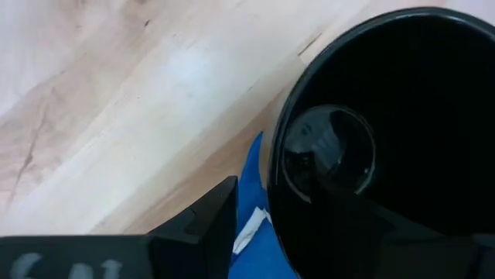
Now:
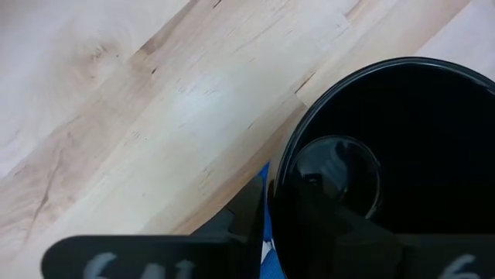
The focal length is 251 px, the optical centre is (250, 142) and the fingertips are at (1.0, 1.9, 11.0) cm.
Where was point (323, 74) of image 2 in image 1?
[331, 35]
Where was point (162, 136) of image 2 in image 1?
[155, 95]
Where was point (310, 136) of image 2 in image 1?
[305, 105]
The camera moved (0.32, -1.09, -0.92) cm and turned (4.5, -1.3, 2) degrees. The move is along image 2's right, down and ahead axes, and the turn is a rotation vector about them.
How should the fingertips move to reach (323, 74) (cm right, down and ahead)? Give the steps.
In image 1: (331, 35)
Lens distortion: small
With the camera's turn undone = (331, 35) rotated by (-4.5, 1.3, -2) degrees = (331, 54)
Parallax in y = 54 - 74 = -20 px
Pixels from centre = 54 - 142 = -88 px
Depth = (focal length * move down - pixels from centre * move ahead) / parallax = (251 * (-1.09) - (-88) * (-0.92)) / (-20) = (-273.59 - 80.96) / (-20) = -354.55 / (-20) = 17.7 cm
Right of the camera = (x - centre x) * depth / focal length = (323 - 250) * 17.7 / 251 = 5.1 cm
Down from the camera = (y - centre y) * depth / focal length = (74 - 142) * 17.7 / 251 = -4.8 cm
From the fingertips = (right, down, depth) - fingertips = (5.1, -4.8, 17.7) - (1.0, 1.9, 11.0) = (4.1, -6.7, 6.7) cm
Would the fingertips close on that exact spot? no
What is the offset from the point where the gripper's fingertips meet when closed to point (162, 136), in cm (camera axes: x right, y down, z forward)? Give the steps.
In image 1: (155, 95)
Lens distortion: small
With the camera's turn undone = (155, 95) rotated by (-4.5, 1.3, -2) degrees = (161, 119)
Parallax in y = 119 - 136 = -17 px
Pixels from centre = 119 - 142 = -23 px
Depth = (focal length * move down - pixels from centre * move ahead) / parallax = (251 * (-1.09) - (-23) * (-0.92)) / (-17) = (-273.59 - 21.16) / (-17) = -294.75 / (-17) = 17.3 cm
Right of the camera = (x - centre x) * depth / focal length = (162 - 250) * 17.3 / 251 = -6.1 cm
Down from the camera = (y - centre y) * depth / focal length = (136 - 142) * 17.3 / 251 = -0.4 cm
From the fingertips = (right, down, depth) - fingertips = (-6.1, -0.4, 17.3) - (1.0, 1.9, 11.0) = (-7.1, -2.3, 6.3) cm
Would the fingertips close on that exact spot? no
